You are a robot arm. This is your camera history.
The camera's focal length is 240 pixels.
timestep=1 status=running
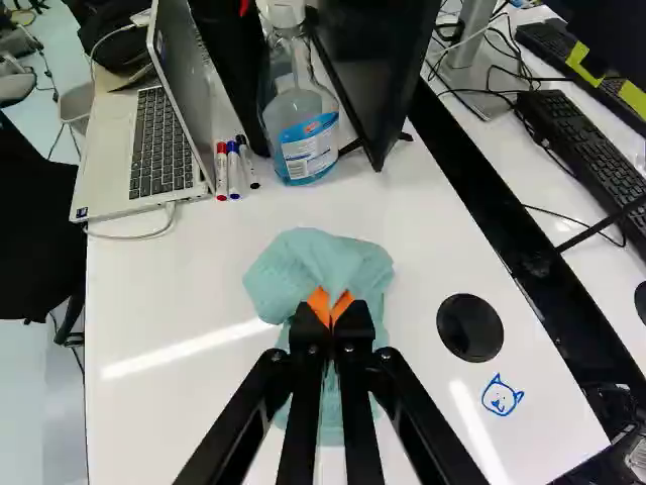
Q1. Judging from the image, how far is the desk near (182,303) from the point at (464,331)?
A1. Approximately 394mm

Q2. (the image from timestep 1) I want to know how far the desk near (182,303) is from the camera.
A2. Approximately 342mm

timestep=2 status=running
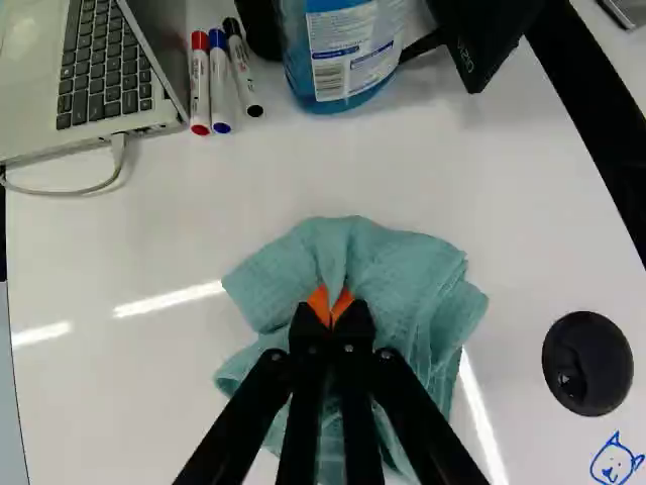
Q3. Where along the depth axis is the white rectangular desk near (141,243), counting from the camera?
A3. Approximately 228mm

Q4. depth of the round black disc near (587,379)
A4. Approximately 205mm

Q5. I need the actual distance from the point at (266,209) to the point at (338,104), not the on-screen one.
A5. Approximately 126mm

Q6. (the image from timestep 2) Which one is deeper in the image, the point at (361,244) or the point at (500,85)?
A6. The point at (500,85)

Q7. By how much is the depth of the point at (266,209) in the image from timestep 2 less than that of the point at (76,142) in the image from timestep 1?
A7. 1272mm

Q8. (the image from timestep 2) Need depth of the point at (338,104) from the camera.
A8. Approximately 240mm

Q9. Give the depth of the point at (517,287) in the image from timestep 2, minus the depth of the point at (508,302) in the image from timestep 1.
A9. -122mm

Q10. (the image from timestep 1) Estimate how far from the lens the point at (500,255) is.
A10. Approximately 381mm

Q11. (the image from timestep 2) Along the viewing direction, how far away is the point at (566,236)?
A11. Approximately 229mm

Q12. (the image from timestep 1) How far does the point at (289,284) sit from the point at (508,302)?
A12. Approximately 326mm

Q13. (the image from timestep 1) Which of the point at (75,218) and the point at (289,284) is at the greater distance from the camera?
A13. The point at (75,218)

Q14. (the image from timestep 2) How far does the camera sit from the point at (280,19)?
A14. Approximately 178mm

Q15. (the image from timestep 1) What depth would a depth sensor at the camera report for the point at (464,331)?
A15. Approximately 327mm

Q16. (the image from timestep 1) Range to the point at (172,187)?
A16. Approximately 403mm

